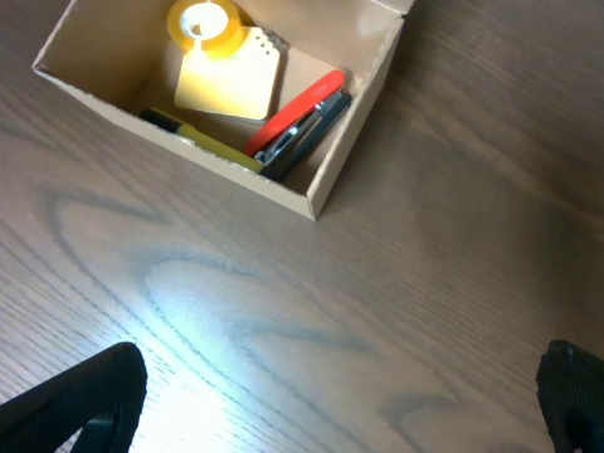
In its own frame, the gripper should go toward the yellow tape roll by 11.0 cm left and 8.1 cm up.
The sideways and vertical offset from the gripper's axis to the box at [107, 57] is 17.0 cm left and 6.0 cm up.
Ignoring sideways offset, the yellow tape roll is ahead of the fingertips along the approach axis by 29.7 cm.
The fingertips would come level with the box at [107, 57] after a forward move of 24.7 cm.
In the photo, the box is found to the left of the gripper.
